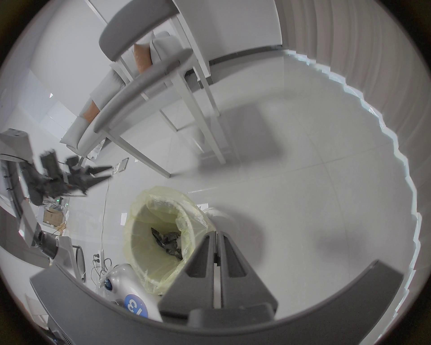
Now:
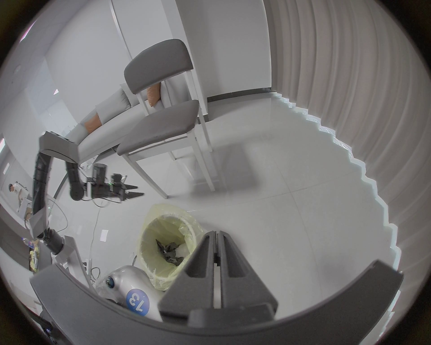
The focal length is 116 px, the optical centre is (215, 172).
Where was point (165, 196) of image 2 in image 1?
[167, 175]
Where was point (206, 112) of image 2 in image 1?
[208, 74]
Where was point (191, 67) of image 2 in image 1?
[176, 12]
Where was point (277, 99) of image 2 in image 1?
[291, 57]
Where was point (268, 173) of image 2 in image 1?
[293, 138]
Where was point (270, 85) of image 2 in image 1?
[280, 42]
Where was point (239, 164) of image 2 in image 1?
[255, 128]
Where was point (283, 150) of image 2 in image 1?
[309, 110]
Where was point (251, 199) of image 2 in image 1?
[274, 172]
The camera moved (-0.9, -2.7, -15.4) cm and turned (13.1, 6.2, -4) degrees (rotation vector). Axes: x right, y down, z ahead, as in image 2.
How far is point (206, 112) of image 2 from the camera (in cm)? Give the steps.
Same point in image 1: (208, 74)
Lens distortion: too large to triangulate
Depth by eye ≈ 123.0 cm
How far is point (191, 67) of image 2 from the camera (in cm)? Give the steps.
Same point in image 1: (176, 12)
Lens distortion: too large to triangulate
Depth by eye ≈ 46.8 cm
